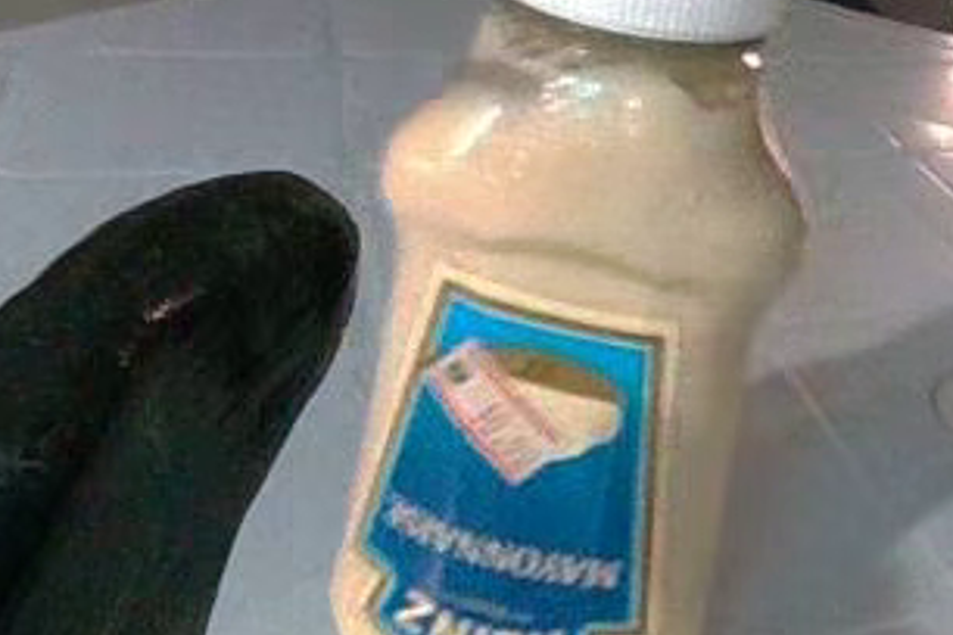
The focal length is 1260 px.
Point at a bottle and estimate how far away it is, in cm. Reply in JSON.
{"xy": [587, 197], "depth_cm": 16.2}
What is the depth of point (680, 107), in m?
0.159
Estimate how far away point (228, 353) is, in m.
0.082
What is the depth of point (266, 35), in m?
0.468
